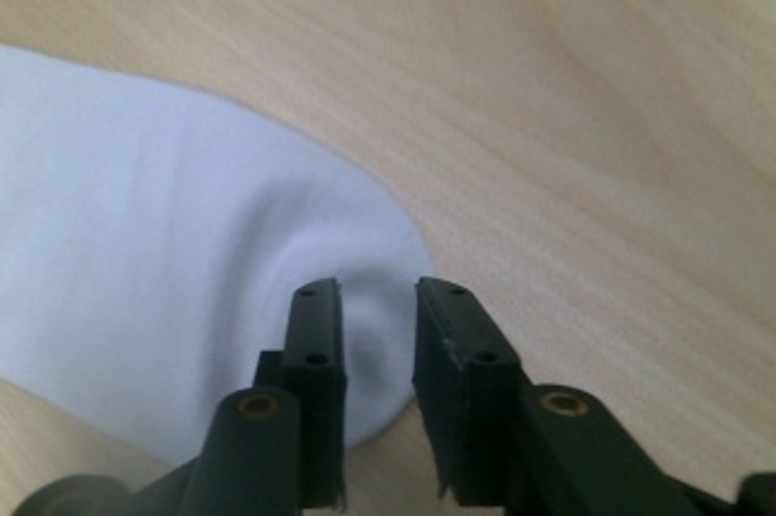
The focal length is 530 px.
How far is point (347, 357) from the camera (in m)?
0.101
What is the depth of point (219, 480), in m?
0.057
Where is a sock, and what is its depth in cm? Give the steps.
Location: (81, 224)
Opposite edges: (60, 405), (145, 79)
Span in the image = sqrt((145 - 60)^2 + (405 - 79)^2) = 337 px
Actual span ≈ 8.5 cm
Distance = focal length * actual span / span in the image = 530 * 8.5 / 337 = 13.4 cm
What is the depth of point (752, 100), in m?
0.116
